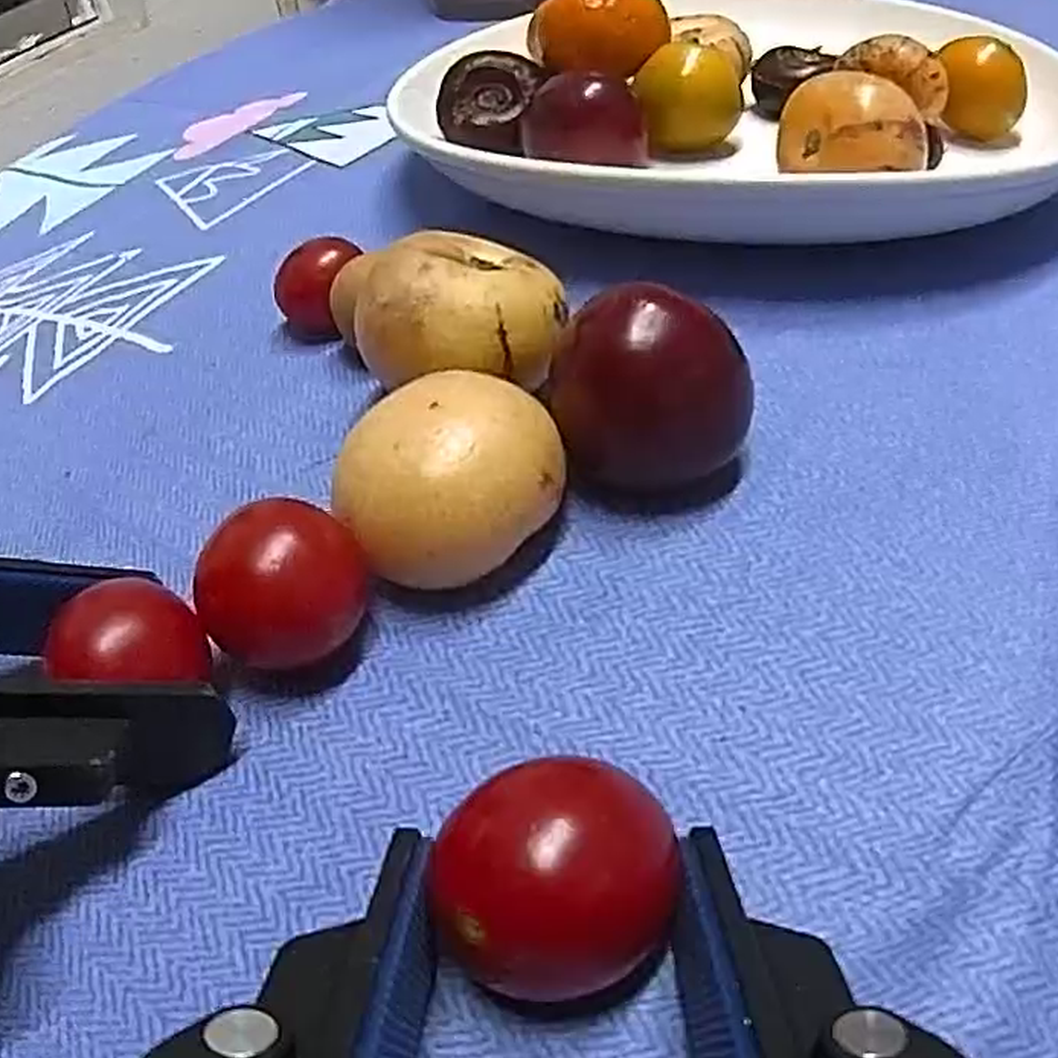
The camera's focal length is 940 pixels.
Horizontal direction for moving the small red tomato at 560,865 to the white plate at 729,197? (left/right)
right
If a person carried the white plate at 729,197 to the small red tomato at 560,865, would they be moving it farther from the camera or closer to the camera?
closer
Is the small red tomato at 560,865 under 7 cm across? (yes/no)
Yes.
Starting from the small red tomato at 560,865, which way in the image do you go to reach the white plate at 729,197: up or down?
up
